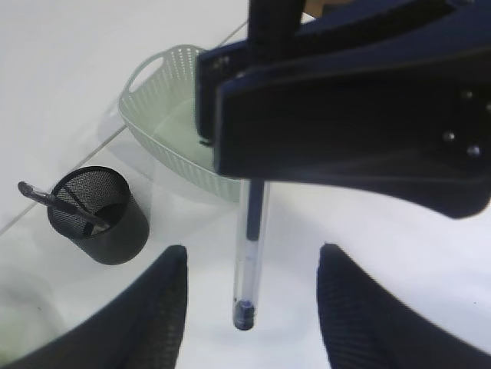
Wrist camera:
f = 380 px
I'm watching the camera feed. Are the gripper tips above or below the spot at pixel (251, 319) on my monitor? Above
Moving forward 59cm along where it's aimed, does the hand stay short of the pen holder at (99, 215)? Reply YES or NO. NO
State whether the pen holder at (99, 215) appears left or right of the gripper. Left
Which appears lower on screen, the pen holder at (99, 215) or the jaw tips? The jaw tips
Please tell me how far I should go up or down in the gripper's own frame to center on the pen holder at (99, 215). 15.2cm down
